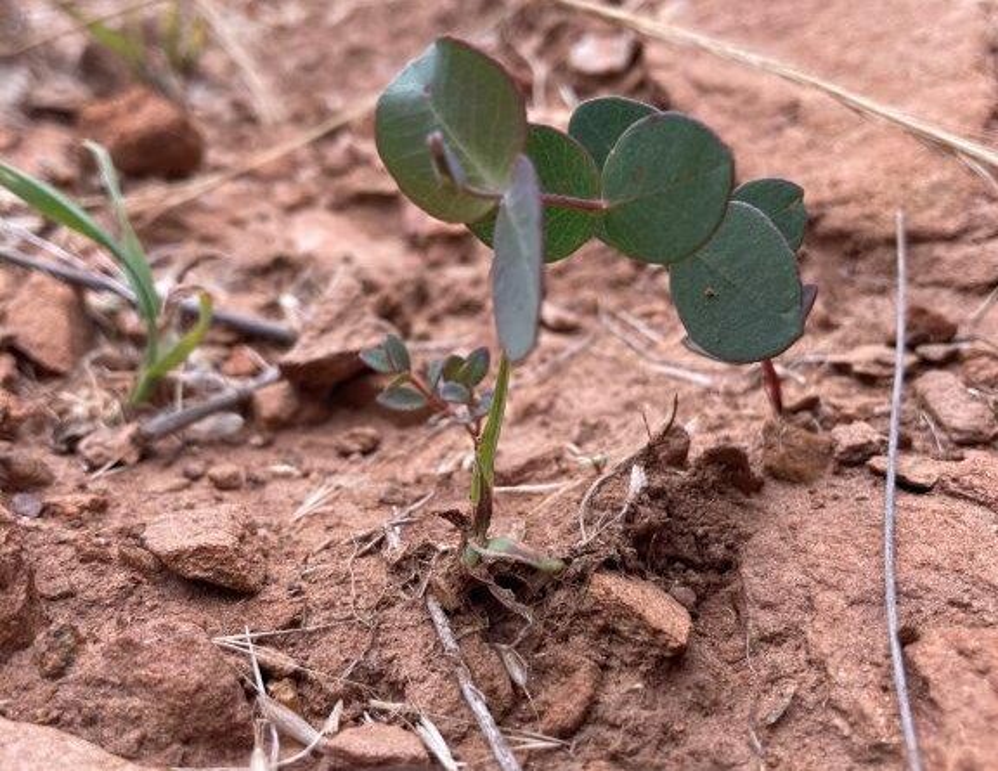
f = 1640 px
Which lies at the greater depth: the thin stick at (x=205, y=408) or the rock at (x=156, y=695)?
The thin stick
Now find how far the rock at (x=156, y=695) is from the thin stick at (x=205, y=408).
9.4 cm
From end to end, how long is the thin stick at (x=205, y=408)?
3.1 cm
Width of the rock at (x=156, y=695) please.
3.0 cm
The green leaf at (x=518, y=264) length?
2.9 cm
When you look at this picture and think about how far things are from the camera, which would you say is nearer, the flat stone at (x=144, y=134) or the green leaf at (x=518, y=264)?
The green leaf
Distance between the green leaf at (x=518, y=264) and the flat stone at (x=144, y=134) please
23.1 cm
